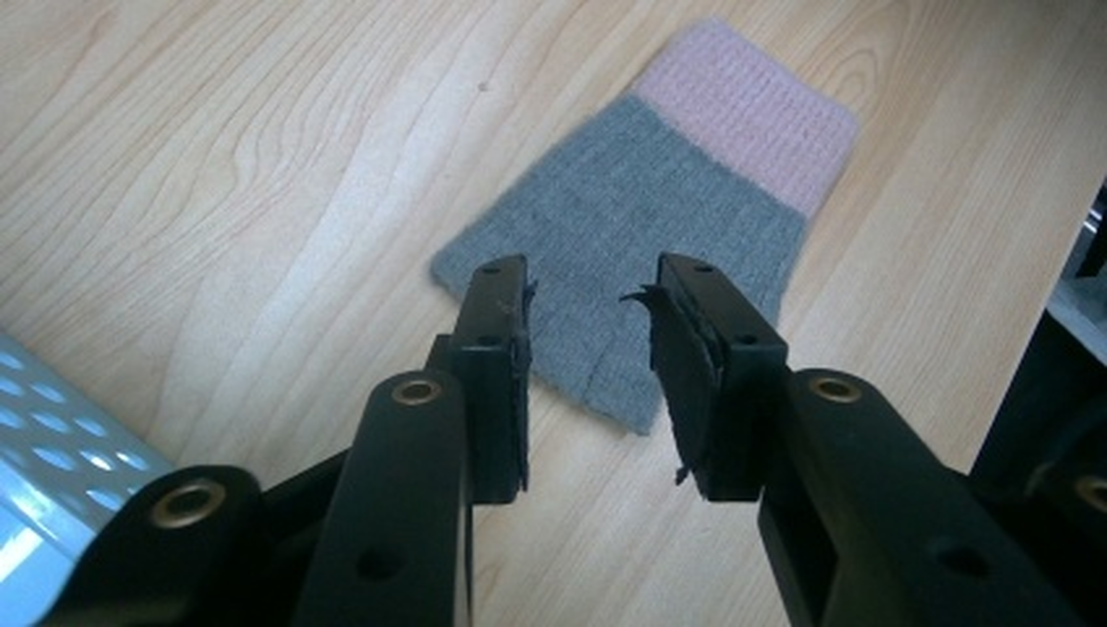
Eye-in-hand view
the pink cuff at pixel (x=758, y=121) tip-to-tip length	87 mm
the pink cuff at pixel (x=758, y=121) distance from lens	232 mm
